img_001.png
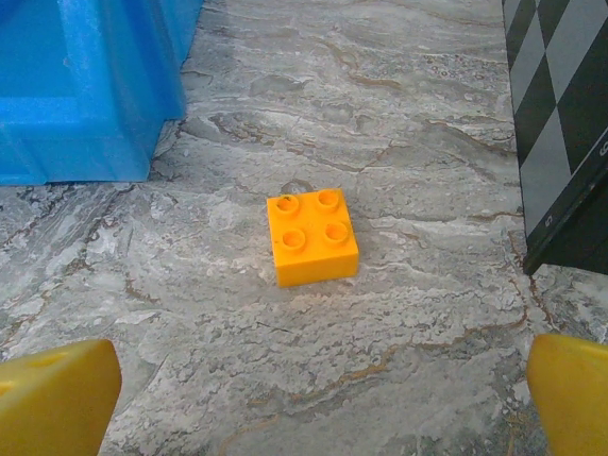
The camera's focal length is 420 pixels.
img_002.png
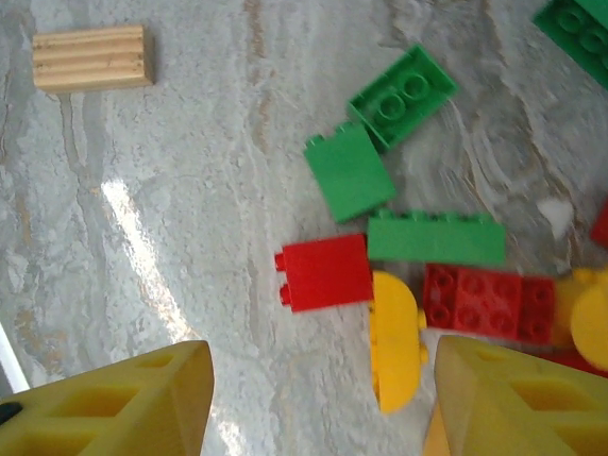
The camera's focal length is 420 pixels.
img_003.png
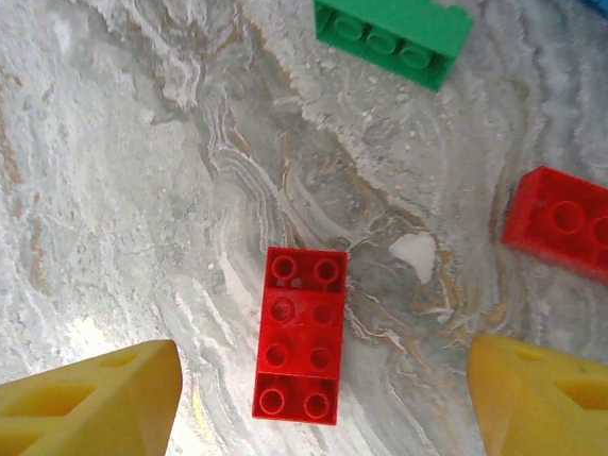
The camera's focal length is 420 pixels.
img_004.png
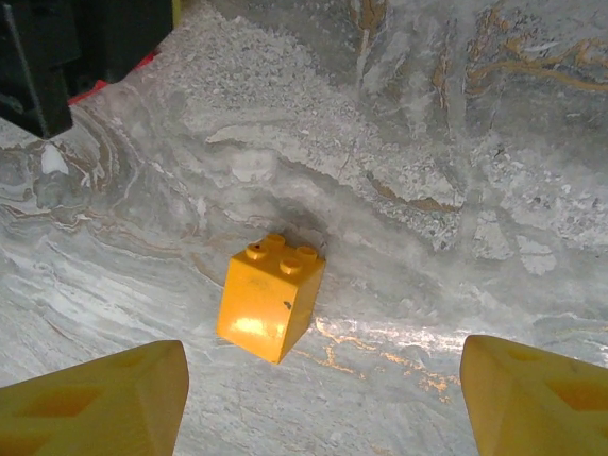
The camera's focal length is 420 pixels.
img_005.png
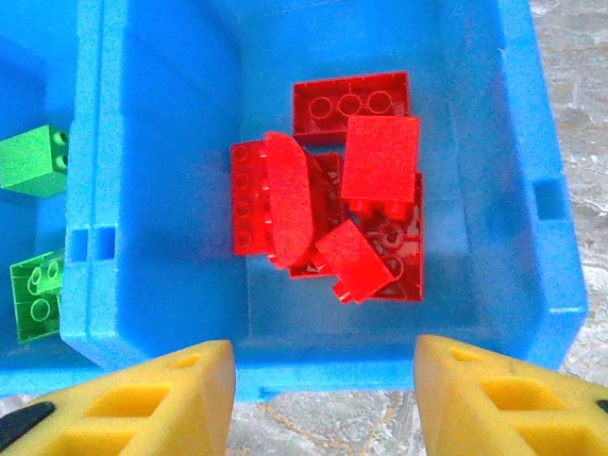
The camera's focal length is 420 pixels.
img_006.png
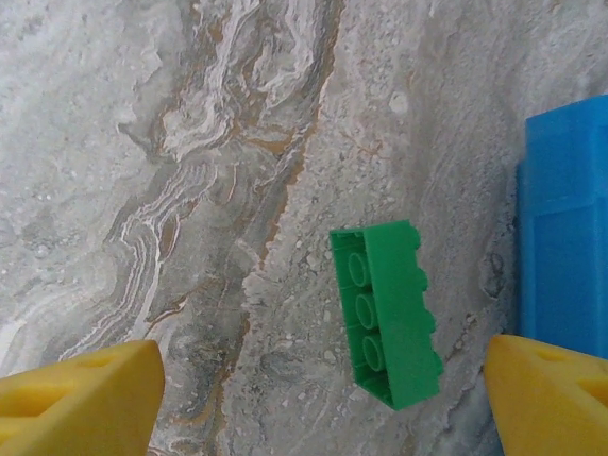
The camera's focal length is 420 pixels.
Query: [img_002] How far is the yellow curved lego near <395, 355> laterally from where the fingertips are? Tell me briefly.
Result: 33mm right or so.
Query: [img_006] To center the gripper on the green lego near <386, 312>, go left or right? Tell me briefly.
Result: Right!
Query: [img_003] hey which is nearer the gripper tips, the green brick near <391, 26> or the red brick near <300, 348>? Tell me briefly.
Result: The nearer one: the red brick.
